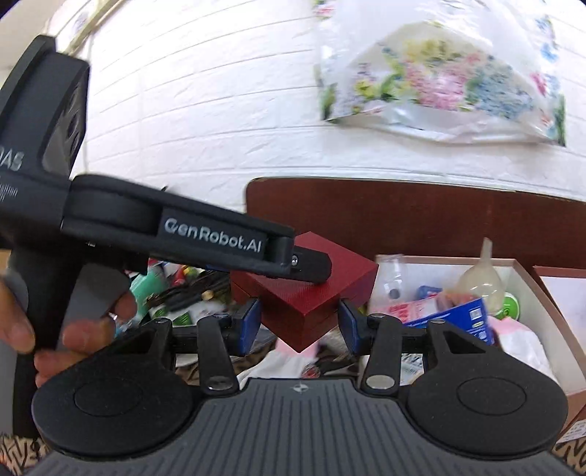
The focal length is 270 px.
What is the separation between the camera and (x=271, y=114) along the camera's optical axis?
0.48 m

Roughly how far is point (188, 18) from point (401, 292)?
77.5cm

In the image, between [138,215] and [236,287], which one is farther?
[236,287]

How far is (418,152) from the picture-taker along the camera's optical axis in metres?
0.42

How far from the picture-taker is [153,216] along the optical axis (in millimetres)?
76

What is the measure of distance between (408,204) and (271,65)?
364 millimetres

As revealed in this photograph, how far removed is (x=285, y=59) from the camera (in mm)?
442

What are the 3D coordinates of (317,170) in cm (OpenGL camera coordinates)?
(3.0, 12.2, -49.2)

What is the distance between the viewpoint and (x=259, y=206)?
1.745 feet

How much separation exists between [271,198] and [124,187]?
452 millimetres

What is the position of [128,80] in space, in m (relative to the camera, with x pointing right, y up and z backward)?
(-0.485, 0.441, -0.564)

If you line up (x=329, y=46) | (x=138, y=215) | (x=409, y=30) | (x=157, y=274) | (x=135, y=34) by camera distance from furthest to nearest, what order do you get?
(x=135, y=34) → (x=157, y=274) → (x=329, y=46) → (x=409, y=30) → (x=138, y=215)

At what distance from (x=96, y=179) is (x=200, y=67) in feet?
1.91

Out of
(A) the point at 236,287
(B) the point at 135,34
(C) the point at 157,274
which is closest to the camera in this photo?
(A) the point at 236,287

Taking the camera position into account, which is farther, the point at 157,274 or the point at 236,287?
the point at 157,274

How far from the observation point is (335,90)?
15.05 inches

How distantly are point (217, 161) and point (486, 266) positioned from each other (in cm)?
53.8

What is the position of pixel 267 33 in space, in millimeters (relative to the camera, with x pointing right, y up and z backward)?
(-67, 407, -432)

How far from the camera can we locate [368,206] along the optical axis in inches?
18.07

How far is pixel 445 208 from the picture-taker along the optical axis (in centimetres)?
41.2

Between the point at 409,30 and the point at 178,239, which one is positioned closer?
the point at 178,239

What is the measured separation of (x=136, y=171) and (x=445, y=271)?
770 mm

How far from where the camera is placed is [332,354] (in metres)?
0.39
